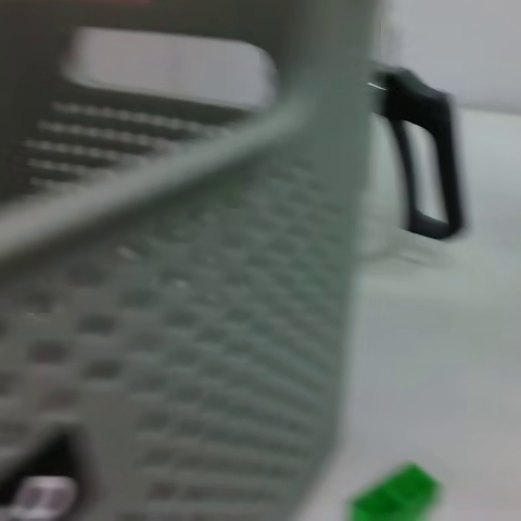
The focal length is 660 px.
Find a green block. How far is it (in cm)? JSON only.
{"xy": [405, 496], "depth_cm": 25.0}
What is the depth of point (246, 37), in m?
0.258
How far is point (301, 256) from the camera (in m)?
0.188
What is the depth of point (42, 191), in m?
0.340
